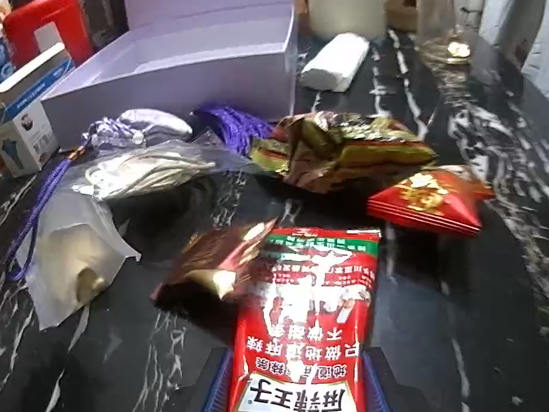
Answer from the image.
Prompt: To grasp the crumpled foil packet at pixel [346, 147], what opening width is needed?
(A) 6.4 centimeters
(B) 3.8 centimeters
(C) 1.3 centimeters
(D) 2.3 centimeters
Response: B

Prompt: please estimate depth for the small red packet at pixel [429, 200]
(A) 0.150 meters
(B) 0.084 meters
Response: A

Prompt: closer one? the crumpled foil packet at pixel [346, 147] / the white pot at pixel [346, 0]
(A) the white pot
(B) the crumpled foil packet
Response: B

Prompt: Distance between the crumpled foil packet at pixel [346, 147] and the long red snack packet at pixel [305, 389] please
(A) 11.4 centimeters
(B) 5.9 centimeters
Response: A

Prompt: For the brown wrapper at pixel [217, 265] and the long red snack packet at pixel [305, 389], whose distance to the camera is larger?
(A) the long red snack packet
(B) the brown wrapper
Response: B

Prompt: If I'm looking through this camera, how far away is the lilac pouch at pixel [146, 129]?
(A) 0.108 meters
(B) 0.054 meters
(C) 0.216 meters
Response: C

